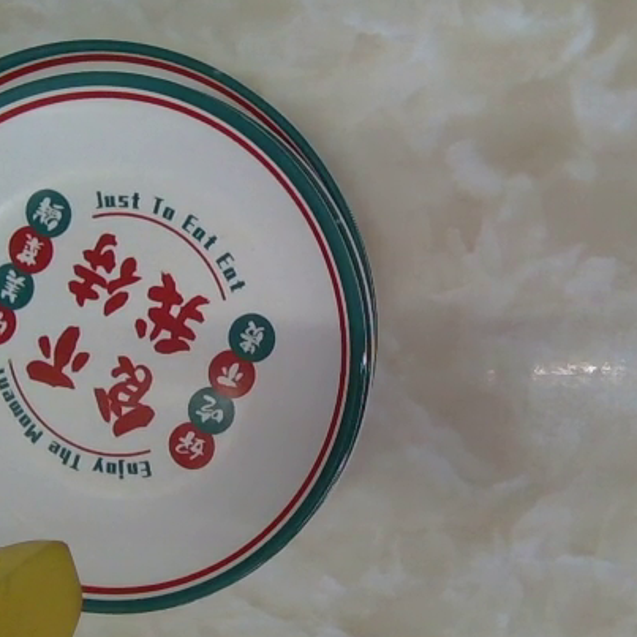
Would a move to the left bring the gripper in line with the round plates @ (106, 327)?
yes
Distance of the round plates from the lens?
8.7 inches
